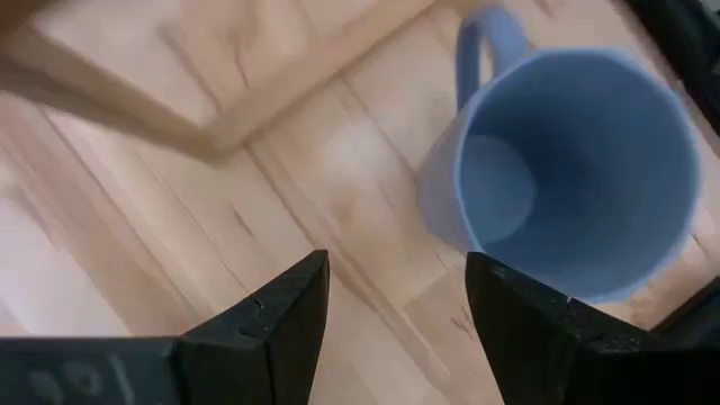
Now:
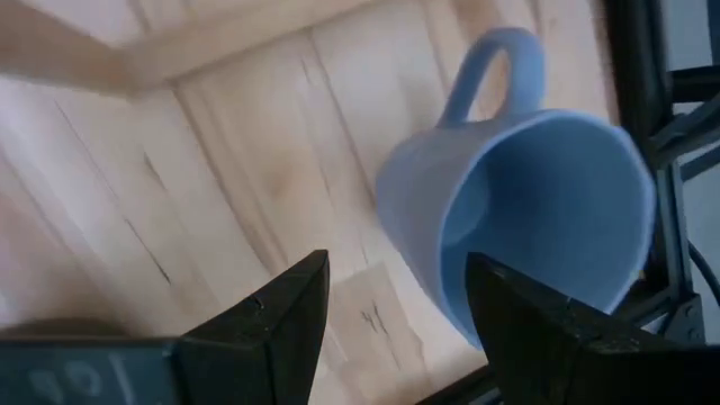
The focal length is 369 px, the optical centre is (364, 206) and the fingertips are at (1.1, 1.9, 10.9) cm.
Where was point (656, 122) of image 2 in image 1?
[710, 54]
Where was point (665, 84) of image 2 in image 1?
[714, 23]
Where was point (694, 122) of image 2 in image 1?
out of view
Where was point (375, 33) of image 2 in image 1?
[400, 65]
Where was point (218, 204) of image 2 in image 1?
[298, 239]
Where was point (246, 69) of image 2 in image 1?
[299, 121]
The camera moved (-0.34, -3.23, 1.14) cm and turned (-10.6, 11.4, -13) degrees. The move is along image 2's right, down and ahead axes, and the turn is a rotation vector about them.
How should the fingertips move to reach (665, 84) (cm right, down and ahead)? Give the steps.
Match in image 1: (714, 23)
Lens distortion: small
Without the rotation = (714, 23) rotated by (10.6, -11.4, 13) degrees = (652, 42)
Parallax in y = 42 - 84 = -42 px
Pixels from centre = 42 - 206 = -164 px
Depth = (focal length * move down - pixels from centre * move ahead) / parallax = (369 * (-3.23) - (-164) * 1.14) / (-42) = (-1191.87 - (-186.96)) / (-42) = -1004.91 / (-42) = 23.9 cm
Right of the camera ≈ 19.9 cm
Down from the camera ≈ -8.0 cm
Offset = (right, down, depth) - fingertips = (19.9, -8.0, 23.9) - (1.1, 1.9, 10.9) = (18.8, -9.9, 13.0) cm
Would closing now pinch that exact spot? no
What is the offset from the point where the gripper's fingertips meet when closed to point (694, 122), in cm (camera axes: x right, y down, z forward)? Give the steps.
Match in image 1: out of view, so can't triangulate
Depth by eye ≈ 22.4 cm
Right of the camera ≈ 20.4 cm
Down from the camera ≈ -5.2 cm
Offset = (right, down, depth) - fingertips = (20.4, -5.2, 22.4) - (1.1, 1.9, 10.9) = (19.3, -7.1, 11.5) cm
Would closing now pinch that exact spot? no
